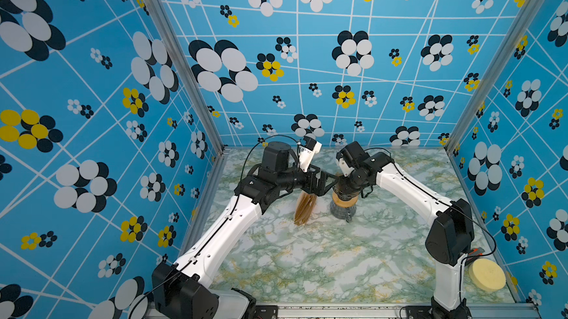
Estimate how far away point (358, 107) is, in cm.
109.1
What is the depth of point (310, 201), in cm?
94.2
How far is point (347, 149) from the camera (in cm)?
71.4
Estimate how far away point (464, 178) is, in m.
1.155
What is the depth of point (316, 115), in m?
1.126
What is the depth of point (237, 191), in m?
0.525
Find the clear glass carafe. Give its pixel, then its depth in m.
(347, 213), 0.899 m
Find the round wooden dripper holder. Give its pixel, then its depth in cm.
(345, 204), 90.4 cm
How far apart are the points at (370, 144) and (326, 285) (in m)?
0.736
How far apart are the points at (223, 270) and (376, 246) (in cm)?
56.2
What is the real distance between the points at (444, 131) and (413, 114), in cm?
20.8
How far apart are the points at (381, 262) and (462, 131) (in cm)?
74.9
